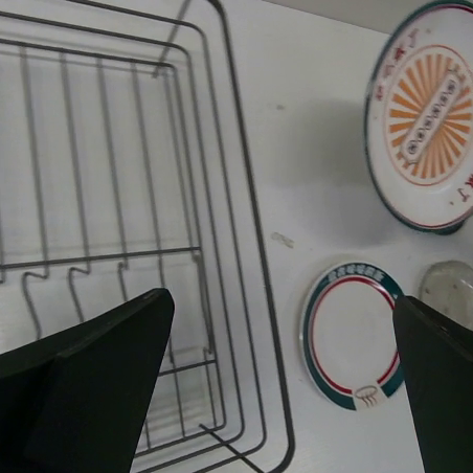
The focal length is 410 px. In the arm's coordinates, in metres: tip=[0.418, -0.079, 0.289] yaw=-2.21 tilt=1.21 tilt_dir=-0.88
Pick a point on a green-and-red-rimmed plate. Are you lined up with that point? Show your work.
Green-and-red-rimmed plate: at (352, 358)
Spot straight below the gripper: (131, 335)
Gap right in the image ~ 0.259 m
Gap up in the image ~ -0.016 m
Image right, in the arm's axes = (cos(yaw), sin(yaw)) = (cos(-2.21), sin(-2.21)) = (-0.597, -0.803)
Image up, in the arm's axes = (-sin(yaw), cos(yaw)) = (0.803, -0.597)
Move = gap right * image right + gap up * image up = 0.259 * (-0.597, -0.803) + (-0.016) * (0.803, -0.597) = (-0.167, -0.198) m
Goal = tip + move = (0.418, -0.079) + (-0.167, -0.198) = (0.251, -0.277) m
Distance to move = sqrt((-0.167)**2 + (-0.198)**2) = 0.259 m
Lined up (within 0.02 m)? 0.259 >= 0.02, so no
